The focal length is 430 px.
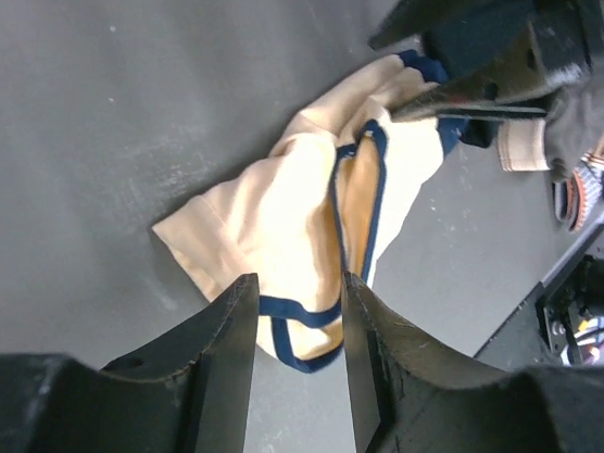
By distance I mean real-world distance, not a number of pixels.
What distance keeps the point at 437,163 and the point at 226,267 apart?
15.7 centimetres

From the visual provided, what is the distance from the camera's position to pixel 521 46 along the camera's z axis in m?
0.145

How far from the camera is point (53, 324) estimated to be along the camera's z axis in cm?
15.6

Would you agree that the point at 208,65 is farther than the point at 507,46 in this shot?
Yes

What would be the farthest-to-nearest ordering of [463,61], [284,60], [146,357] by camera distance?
1. [463,61]
2. [284,60]
3. [146,357]

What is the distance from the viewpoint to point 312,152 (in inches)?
7.98

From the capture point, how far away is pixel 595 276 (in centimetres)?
44.1

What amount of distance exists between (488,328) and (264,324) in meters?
0.245

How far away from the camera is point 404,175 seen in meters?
0.244

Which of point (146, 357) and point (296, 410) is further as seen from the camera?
point (296, 410)

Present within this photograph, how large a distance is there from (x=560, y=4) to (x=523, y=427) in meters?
0.145

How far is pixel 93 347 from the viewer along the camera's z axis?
0.540 ft

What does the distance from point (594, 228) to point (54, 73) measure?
573mm

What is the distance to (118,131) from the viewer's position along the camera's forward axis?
0.552 feet

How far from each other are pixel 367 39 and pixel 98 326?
213mm

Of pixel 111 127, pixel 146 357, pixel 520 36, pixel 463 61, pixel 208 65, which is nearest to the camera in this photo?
pixel 146 357

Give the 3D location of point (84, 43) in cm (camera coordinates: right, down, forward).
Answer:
(-8.3, -6.9, 15.9)

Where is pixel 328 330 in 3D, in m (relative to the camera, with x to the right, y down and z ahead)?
(0.013, 0.053, 0.213)

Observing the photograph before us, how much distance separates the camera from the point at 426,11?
0.209 metres

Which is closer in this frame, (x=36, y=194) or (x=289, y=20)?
(x=36, y=194)

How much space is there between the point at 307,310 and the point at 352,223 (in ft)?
0.158

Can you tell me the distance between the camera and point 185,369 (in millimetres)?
67

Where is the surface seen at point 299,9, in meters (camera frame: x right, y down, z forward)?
(-0.001, -0.114, 0.222)
